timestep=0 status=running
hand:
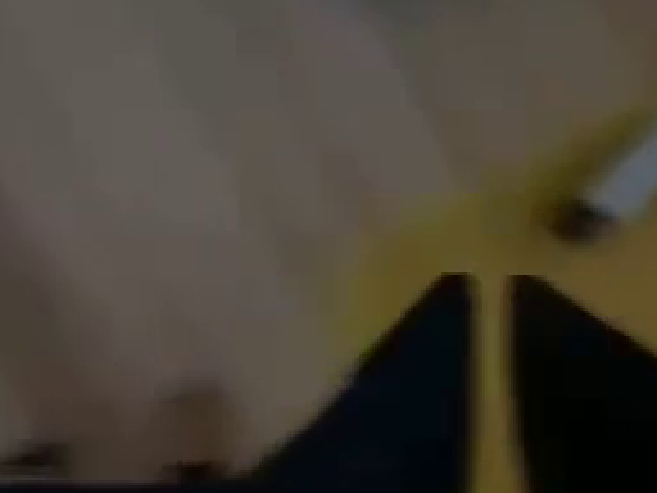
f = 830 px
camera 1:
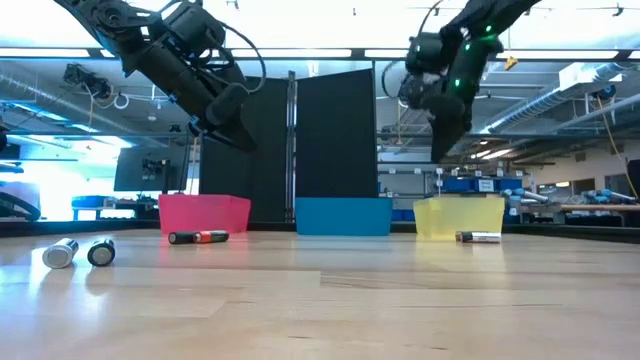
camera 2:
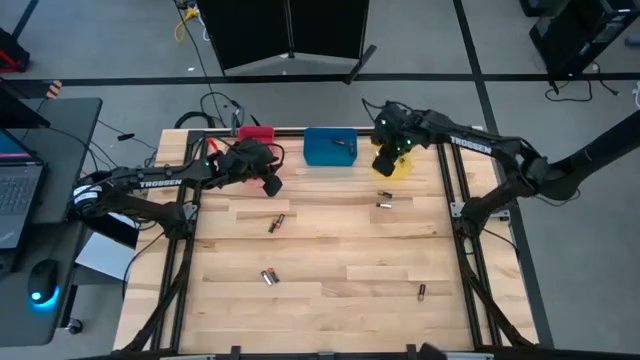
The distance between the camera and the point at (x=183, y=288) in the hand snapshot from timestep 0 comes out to 24.1 cm.
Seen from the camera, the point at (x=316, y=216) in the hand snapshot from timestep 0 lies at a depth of 23.8 cm.
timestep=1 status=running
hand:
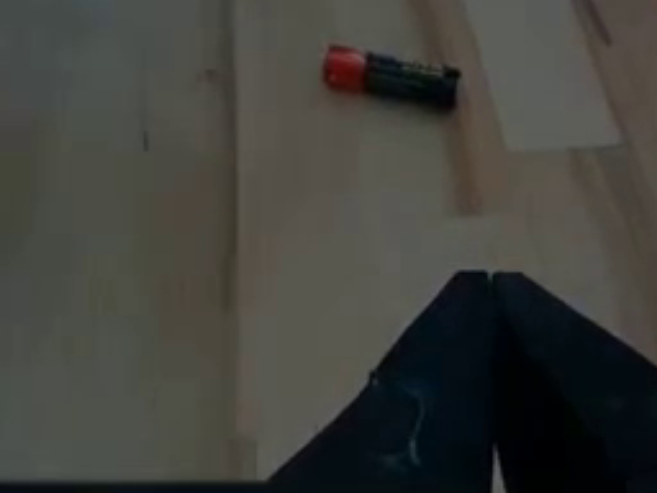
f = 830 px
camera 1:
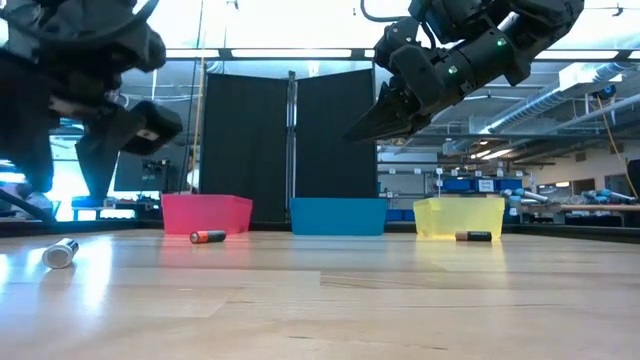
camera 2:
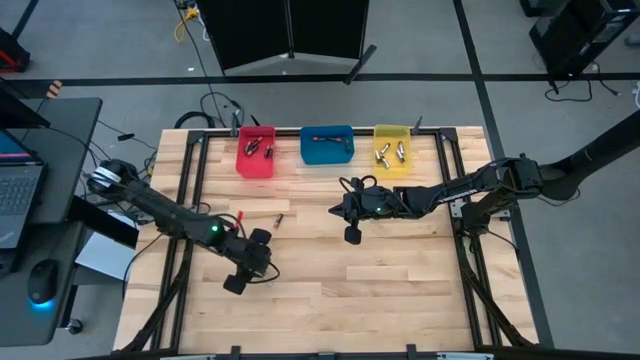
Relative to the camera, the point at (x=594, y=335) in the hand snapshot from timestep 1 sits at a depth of 8.4 cm.
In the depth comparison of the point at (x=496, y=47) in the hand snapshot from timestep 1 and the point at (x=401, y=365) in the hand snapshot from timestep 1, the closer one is the point at (x=401, y=365) in the hand snapshot from timestep 1.
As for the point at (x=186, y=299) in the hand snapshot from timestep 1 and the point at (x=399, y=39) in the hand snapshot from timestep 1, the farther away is the point at (x=399, y=39) in the hand snapshot from timestep 1.
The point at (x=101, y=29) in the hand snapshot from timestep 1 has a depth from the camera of 32.5 cm.
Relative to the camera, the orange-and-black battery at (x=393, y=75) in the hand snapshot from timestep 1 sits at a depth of 29.0 cm.
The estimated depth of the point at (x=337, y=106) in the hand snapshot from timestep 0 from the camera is 23.6 cm.
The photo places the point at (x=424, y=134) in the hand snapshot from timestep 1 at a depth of 28.9 cm.
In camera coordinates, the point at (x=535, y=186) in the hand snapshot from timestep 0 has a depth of 23.5 cm.
